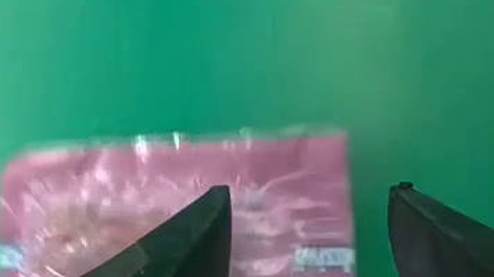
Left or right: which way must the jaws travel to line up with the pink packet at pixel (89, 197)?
Left

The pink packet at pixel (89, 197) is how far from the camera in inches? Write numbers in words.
Six inches

